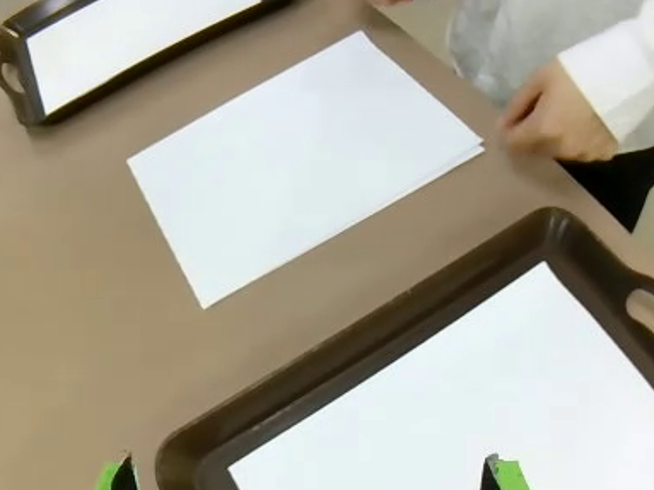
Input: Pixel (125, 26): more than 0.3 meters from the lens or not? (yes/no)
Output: yes
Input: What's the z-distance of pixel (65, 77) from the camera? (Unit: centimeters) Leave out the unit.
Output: 71.6
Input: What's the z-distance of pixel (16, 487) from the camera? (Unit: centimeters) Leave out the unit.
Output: 44.6
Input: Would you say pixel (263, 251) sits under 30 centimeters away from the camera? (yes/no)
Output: no
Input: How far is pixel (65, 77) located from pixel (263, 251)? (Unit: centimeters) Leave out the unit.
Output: 39.7
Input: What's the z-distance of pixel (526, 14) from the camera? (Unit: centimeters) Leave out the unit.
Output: 59.7
